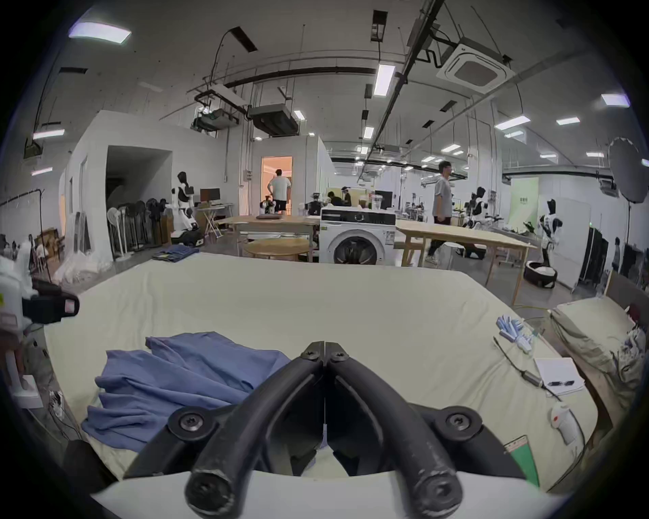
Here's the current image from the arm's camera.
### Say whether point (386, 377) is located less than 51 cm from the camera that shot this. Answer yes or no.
Yes

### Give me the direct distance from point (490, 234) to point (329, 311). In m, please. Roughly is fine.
2.14 m

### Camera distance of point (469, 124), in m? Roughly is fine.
4.19 m

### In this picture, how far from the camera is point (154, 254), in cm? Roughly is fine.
94 cm

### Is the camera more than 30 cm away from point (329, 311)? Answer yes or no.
Yes

